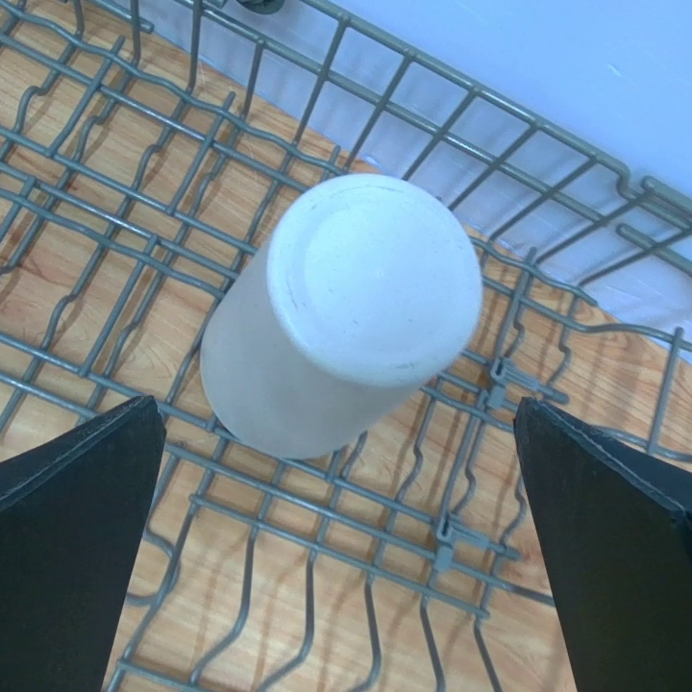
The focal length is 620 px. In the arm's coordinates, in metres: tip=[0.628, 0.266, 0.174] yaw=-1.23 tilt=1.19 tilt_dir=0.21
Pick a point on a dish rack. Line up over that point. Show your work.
Dish rack: at (125, 164)
Where the gripper would land: (244, 467)
Error right in the image ≈ -0.064 m
Error up in the image ≈ 0.139 m
Image right, in the arm's axes = (cos(yaw), sin(yaw)) = (cos(-1.23), sin(-1.23)) = (0.334, -0.942)
Image up, in the arm's axes = (-sin(yaw), cos(yaw)) = (0.942, 0.334)
Move = error right · image right + error up · image up = -0.064 · (0.334, -0.942) + 0.139 · (0.942, 0.334) = (0.110, 0.107) m
Target = tip + move = (0.628, 0.266) + (0.110, 0.107) = (0.738, 0.373) m
Distance to move = √(0.110² + 0.107²) = 0.153 m
Already lined up (within 0.02 m)? 0.153 ≥ 0.02, so no
